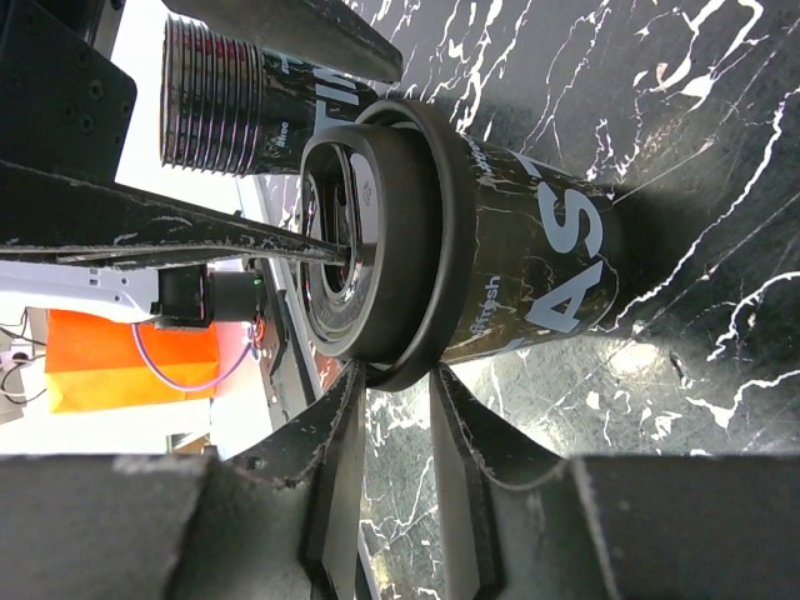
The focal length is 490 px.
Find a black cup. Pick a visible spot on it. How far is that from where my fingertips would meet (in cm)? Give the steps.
Where the fingertips would meet: at (399, 369), depth ~ 14.9 cm
Black cup: at (504, 265), depth ~ 13.6 cm
Ahead = object depth - fingertip depth = 13.6 - 14.9 = -1.3 cm
Right of the fingertips ~ 2.9 cm
Down from the fingertips ~ -3.0 cm
Distance = sqrt(ahead**2 + right**2 + down**2) = sqrt((-1.3)**2 + 2.9**2 + (-3.0)**2) = 4.4 cm
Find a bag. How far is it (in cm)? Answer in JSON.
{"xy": [95, 369], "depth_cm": 80.0}
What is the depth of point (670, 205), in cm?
16.9
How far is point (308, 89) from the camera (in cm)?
30.4
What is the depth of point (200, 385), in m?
0.819
